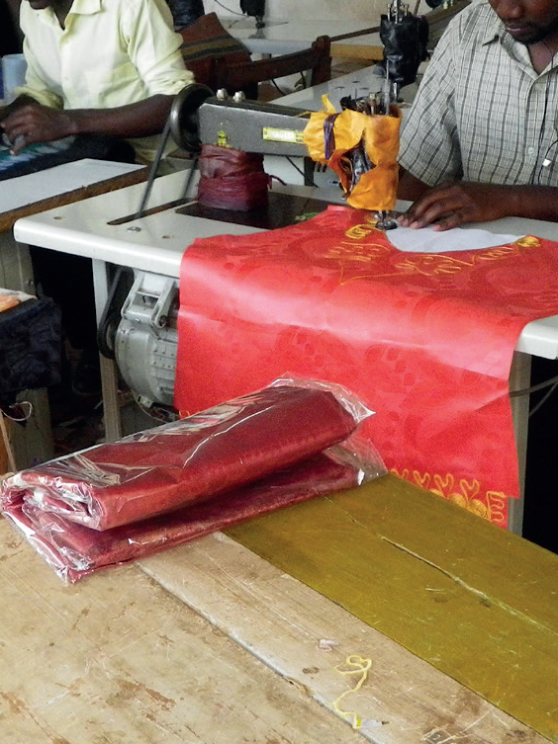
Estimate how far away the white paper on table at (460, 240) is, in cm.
186.3
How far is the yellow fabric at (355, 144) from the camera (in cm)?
189.3
